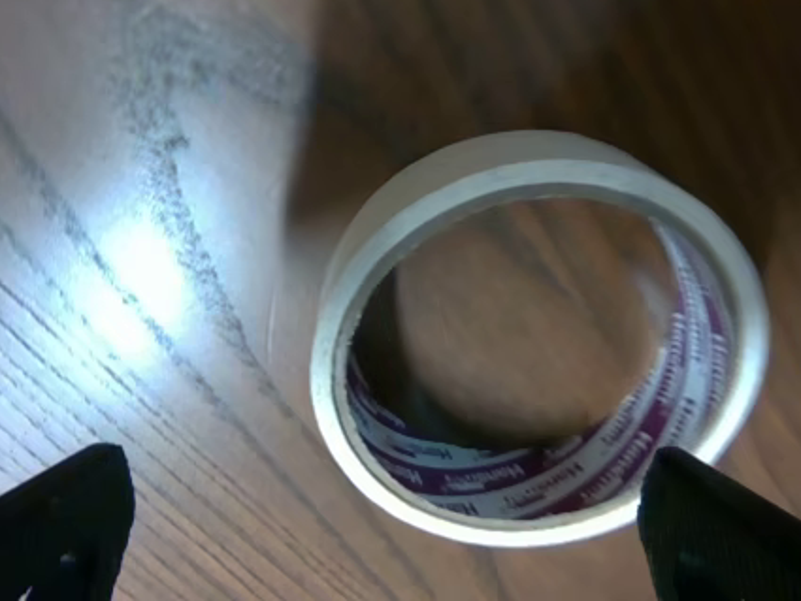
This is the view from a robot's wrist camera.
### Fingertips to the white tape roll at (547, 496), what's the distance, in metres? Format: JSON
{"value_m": 0.064}

